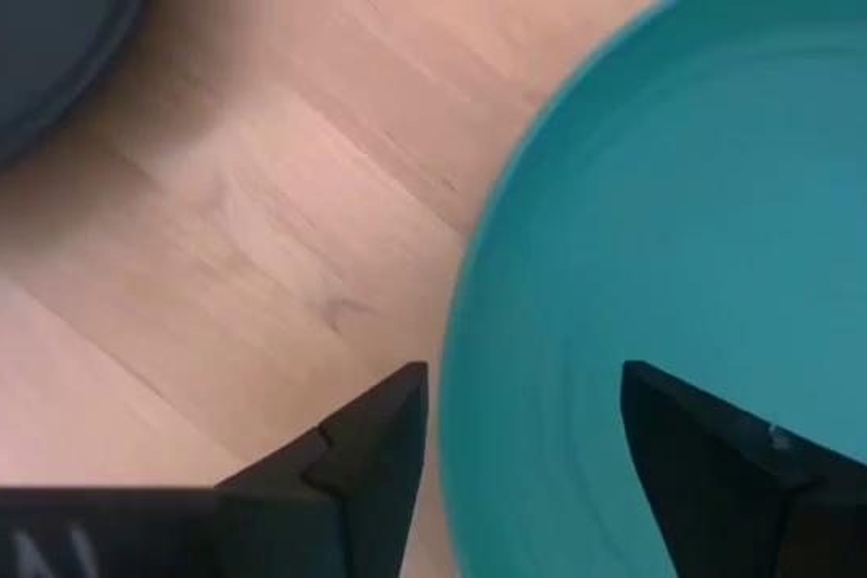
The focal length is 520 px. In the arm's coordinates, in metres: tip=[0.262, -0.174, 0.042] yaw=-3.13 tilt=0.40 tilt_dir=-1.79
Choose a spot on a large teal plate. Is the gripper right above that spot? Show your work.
Large teal plate: at (729, 235)
Spot straight below the gripper: (493, 359)
Error right in the picture ≈ 0.076 m
Error up in the picture ≈ 0.039 m
Picture right, in the arm's axes = (cos(yaw), sin(yaw)) = (cos(-3.13), sin(-3.13)) = (-1.000, -0.012)
Picture up, in the arm's axes = (-sin(yaw), cos(yaw)) = (0.012, -1.000)
Move = error right × picture right + error up × picture up = 0.076 × (-1.000, -0.012) + 0.039 × (0.012, -1.000) = (-0.076, -0.040) m
Goal = tip + move = (0.262, -0.174) + (-0.076, -0.040) = (0.186, -0.214) m
Length of the move = √((-0.076)² + (-0.040)²) = 0.086 m
Lined up (within 0.02 m)? 0.086 ≥ 0.02, so no
